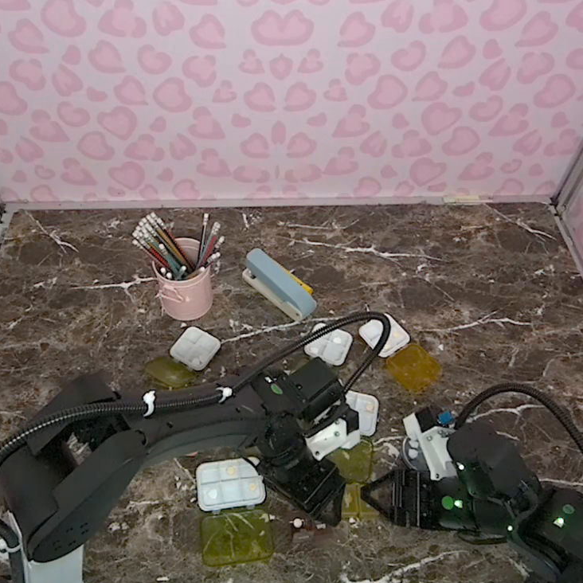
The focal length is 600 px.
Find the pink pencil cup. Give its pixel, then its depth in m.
(186, 287), 0.988 m
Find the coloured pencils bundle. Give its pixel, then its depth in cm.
(175, 260), 102.1 cm
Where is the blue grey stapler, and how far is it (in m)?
(274, 279), 1.052 m
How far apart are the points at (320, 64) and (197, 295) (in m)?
0.46
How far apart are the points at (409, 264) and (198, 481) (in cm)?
55.8
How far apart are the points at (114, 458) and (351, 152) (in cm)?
86.6
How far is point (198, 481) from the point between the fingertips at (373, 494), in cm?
25.0
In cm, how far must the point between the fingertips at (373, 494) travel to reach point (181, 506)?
27.3
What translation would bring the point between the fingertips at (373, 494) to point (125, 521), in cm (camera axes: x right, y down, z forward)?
-34.3, 5.1, 3.5
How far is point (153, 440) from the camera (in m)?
0.50
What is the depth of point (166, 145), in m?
1.17
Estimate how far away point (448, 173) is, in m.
1.22
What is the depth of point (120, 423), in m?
0.50
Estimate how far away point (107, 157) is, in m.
1.19
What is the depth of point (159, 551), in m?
0.81
